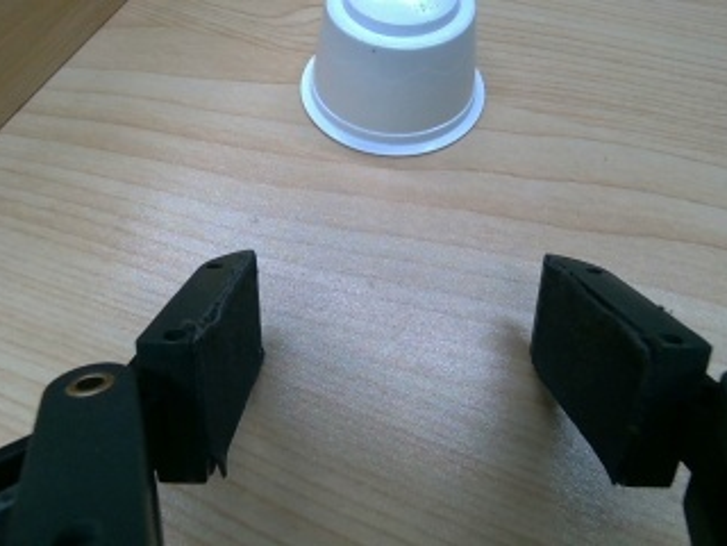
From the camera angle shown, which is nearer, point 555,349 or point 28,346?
point 555,349

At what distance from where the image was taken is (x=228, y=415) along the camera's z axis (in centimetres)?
7.4

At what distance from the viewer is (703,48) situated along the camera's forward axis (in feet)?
0.518

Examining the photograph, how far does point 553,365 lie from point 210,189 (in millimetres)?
91

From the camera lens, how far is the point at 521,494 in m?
0.094

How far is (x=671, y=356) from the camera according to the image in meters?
0.063

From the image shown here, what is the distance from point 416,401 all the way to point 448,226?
0.146 feet

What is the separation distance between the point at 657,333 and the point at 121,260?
0.110m

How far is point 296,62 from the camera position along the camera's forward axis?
0.151m

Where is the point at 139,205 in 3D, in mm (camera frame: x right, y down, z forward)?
(-57, -17, 124)

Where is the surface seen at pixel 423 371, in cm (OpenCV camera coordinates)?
(1.3, 2.1, 10.5)

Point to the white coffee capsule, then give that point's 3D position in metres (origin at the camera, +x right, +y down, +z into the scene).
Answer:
[394, 73], at (0.007, -0.048, 0.118)

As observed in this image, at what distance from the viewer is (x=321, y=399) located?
0.333 feet

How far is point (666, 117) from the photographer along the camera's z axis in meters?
0.143

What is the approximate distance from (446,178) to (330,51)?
0.044 metres

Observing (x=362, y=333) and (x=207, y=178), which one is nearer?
(x=362, y=333)

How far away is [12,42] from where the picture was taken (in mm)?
132

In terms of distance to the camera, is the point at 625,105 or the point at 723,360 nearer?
the point at 723,360
